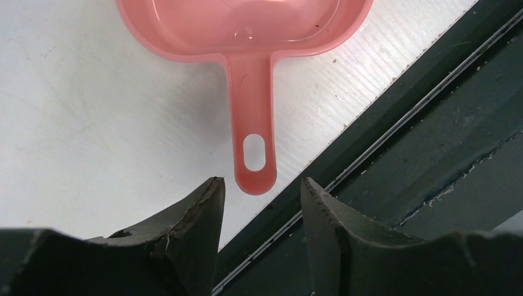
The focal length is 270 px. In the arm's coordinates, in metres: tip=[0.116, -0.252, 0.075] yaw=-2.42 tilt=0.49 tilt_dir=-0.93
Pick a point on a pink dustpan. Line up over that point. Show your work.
Pink dustpan: pixel (240, 34)
Where the gripper would land: (261, 172)
Error right in the picture ≈ -0.011 m
Error up in the picture ≈ 0.078 m
Picture right, in the arm's axes = (cos(yaw), sin(yaw)) = (cos(-2.42), sin(-2.42)) = (-0.751, -0.661)
Picture up, in the arm's axes = (-sin(yaw), cos(yaw)) = (0.661, -0.751)
Move = error right · picture right + error up · picture up = -0.011 · (-0.751, -0.661) + 0.078 · (0.661, -0.751) = (0.060, -0.051) m
Target = tip + move = (0.116, -0.252) + (0.060, -0.051) = (0.176, -0.303) m
Length of the move = √(0.060² + (-0.051)²) = 0.079 m
Lined up before moving (within 0.02 m)? 0.079 ≥ 0.02, so no
